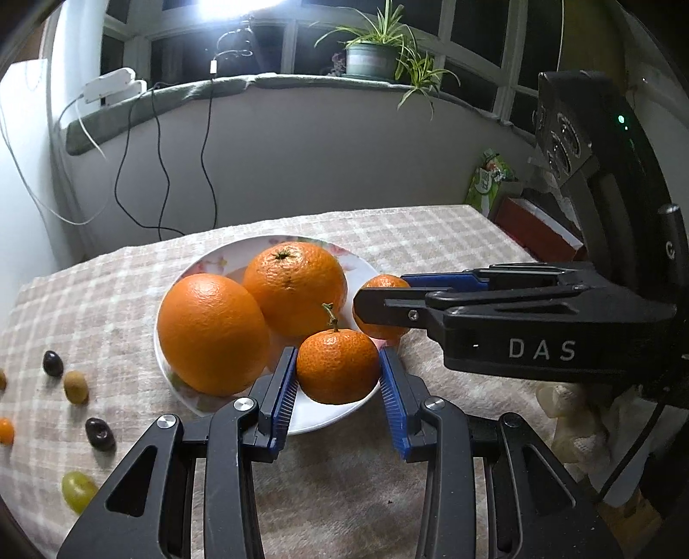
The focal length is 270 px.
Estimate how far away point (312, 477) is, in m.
0.123
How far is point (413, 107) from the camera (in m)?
0.544
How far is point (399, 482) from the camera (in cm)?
12.5
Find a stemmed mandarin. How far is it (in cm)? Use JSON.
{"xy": [336, 370], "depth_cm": 9.8}
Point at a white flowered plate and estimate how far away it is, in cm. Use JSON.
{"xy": [224, 258], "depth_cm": 21.9}
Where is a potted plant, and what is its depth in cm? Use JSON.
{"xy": [370, 60], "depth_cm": 46.9}
